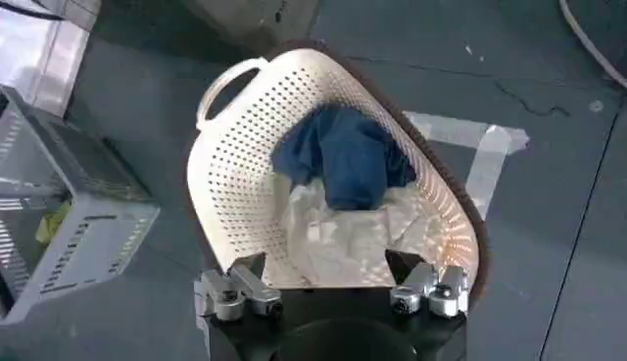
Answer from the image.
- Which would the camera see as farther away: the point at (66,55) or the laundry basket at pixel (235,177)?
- the point at (66,55)
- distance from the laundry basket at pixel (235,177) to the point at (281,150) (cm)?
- approx. 9.8 centimeters
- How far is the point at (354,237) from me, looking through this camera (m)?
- approx. 0.520 meters
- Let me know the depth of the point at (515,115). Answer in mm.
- approx. 510 millimeters
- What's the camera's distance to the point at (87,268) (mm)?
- approx. 768 millimeters
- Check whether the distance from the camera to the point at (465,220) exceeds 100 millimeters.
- yes
